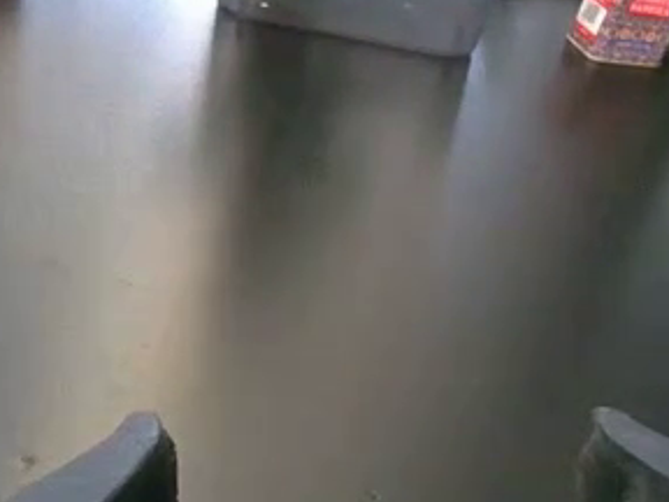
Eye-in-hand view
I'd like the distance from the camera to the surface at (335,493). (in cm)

26.5 cm

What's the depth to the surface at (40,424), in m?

0.264 m

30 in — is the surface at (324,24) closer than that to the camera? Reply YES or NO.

YES

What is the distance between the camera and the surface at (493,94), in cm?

57.9 cm

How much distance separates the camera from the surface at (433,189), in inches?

17.8 in

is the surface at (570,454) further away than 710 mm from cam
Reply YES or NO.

NO

